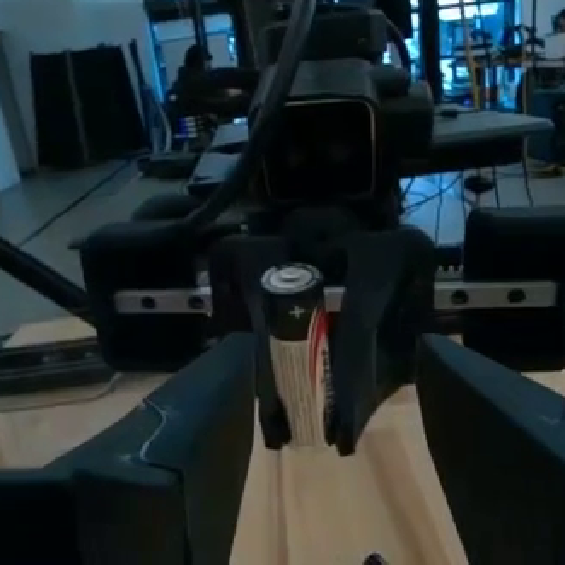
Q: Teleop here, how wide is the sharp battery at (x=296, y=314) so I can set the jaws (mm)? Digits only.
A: 13
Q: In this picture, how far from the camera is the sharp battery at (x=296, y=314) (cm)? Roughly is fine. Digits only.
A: 12
